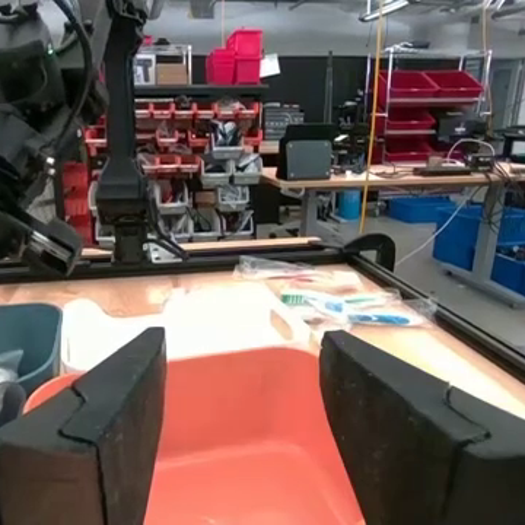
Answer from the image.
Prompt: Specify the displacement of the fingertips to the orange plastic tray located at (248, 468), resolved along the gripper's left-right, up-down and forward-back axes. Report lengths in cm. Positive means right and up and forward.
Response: (3.1, -21.9, 18.8)

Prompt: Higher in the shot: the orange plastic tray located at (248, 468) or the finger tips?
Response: the finger tips

